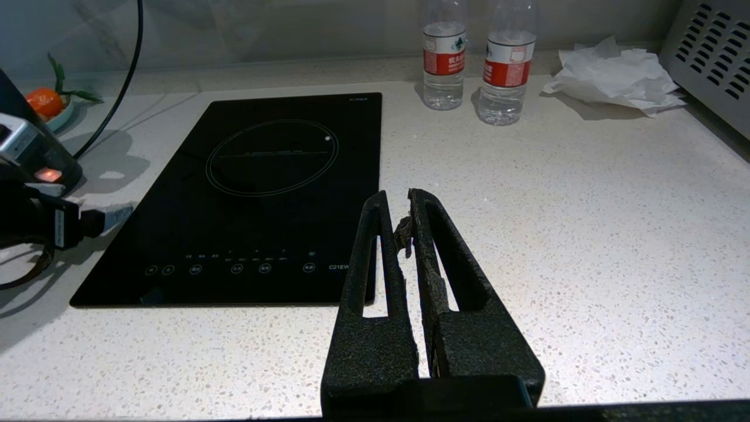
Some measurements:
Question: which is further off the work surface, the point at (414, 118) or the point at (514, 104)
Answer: the point at (514, 104)

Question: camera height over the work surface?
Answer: 31 cm

